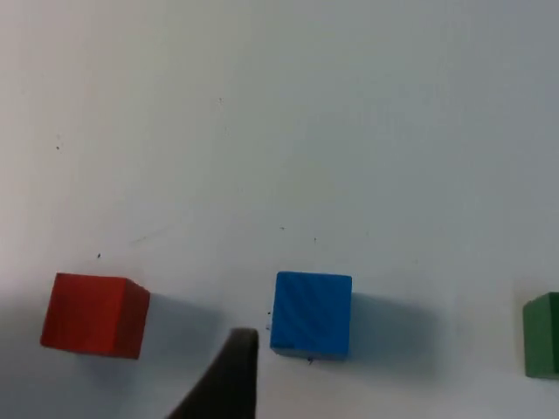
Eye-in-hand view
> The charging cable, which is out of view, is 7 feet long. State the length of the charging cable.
7 feet
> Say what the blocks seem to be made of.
They look like they are made of painted wood or plastic.
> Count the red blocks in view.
One
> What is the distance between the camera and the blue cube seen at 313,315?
about 33.4 centimeters
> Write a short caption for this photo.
Colored blocks on a pale surface
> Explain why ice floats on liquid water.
Ice floats because it is less dense than liquid water.
